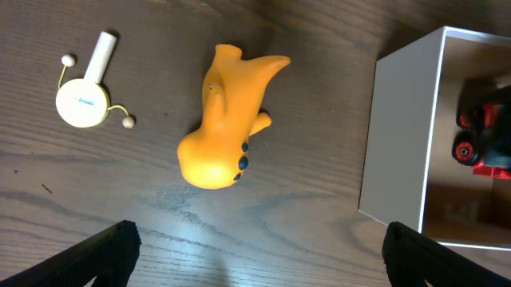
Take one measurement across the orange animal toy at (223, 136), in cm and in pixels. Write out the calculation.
Physical size ≈ 12.9 cm
Edges: (204, 187), (253, 59)
Size in pixels = sqrt((253 - 204)^2 + (187 - 59)^2) = 137 px
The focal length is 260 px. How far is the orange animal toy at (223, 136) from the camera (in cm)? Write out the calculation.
Depth = focal length * physical size / size in pixels = 260 * 12.9 / 137 = 24.5 cm
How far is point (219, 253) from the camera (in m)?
0.299
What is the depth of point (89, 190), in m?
0.279
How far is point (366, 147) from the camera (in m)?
0.320
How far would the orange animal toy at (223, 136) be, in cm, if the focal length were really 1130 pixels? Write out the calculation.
Depth = focal length * physical size / size in pixels = 1130 * 12.9 / 137 = 106.4 cm
